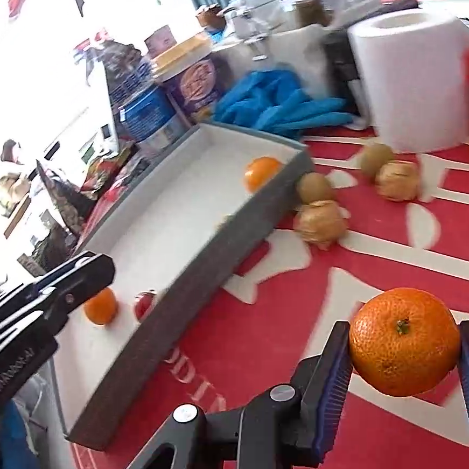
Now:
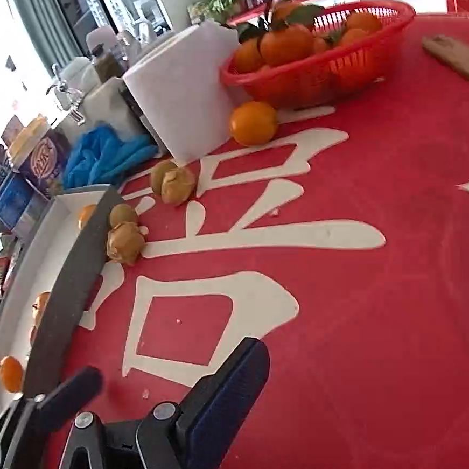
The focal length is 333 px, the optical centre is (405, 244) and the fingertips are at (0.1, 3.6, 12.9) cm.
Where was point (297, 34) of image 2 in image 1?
out of view
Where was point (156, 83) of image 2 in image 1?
[398, 60]
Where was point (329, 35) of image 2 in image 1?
out of view
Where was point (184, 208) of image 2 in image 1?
[403, 208]
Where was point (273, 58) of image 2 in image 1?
out of view
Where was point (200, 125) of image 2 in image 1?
[431, 119]
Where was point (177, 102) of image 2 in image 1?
[415, 87]
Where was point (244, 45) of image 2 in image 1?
out of view
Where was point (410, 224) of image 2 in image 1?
out of view
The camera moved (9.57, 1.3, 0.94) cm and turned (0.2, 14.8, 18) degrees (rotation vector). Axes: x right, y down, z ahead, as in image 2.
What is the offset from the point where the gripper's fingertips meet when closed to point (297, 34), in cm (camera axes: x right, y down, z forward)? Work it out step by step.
Same point in image 1: out of view, so can't triangulate
Estimated depth ≈ 20.0 cm
Right of the camera ≈ -7.9 cm
Down from the camera ≈ -15.5 cm
Offset = (right, down, depth) − fingertips = (-7.9, -15.5, 20.0) − (0.1, 3.6, 12.9) = (-8.0, -19.1, 7.1) cm
Between the fingers? no
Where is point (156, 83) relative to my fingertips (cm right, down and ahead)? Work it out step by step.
Same point in image 1: (398, 60)
Lens distortion: too large to triangulate
Estimated depth ≈ 17.2 cm
Right of the camera ≈ -18.3 cm
Down from the camera ≈ -11.9 cm
Offset = (right, down, depth) − fingertips = (-18.3, -11.9, 17.2) − (0.1, 3.6, 12.9) = (-18.4, -15.5, 4.3) cm
Between the fingers? no
